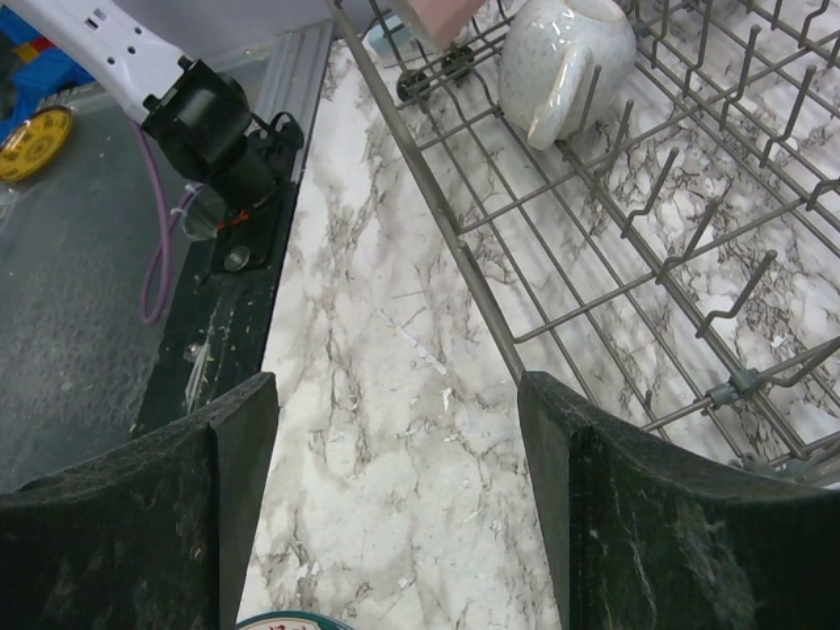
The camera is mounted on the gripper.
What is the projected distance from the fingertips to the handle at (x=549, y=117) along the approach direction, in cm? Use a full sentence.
Along the tool axis, the handle at (x=549, y=117) sits beyond the tool tip by 24.8 centimeters.
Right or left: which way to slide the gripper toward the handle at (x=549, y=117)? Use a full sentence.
To center on the handle at (x=549, y=117), the arm must translate right.
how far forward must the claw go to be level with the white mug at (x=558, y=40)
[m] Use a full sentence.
The forward distance from the fingertips along the gripper's axis to the white mug at (x=558, y=40) is 0.283 meters.
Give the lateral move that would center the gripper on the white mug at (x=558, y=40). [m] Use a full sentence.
The left/right displacement of the white mug at (x=558, y=40) relative to the tool tip is 0.103 meters to the right.
